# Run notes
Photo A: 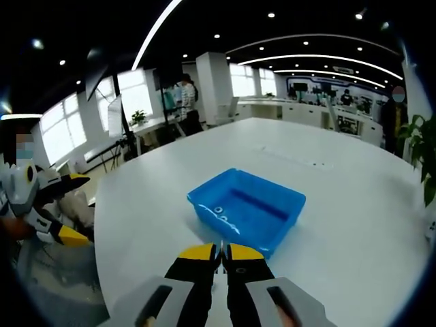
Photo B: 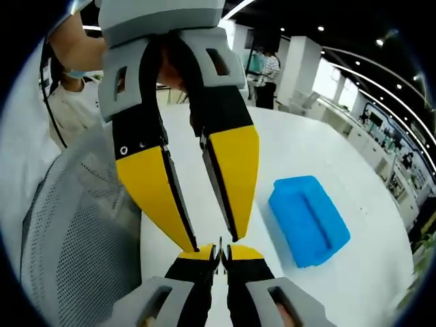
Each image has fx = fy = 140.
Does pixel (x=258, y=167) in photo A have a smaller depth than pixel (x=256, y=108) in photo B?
yep

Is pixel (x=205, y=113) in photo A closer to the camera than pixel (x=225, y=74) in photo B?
nope

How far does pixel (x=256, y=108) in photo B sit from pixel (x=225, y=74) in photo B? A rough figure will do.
75 cm

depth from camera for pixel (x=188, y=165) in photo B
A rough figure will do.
33 cm

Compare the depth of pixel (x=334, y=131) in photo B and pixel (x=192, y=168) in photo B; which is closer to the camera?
pixel (x=192, y=168) in photo B

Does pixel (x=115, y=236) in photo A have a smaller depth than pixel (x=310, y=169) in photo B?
yep

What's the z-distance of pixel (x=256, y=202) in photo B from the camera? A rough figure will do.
28 cm

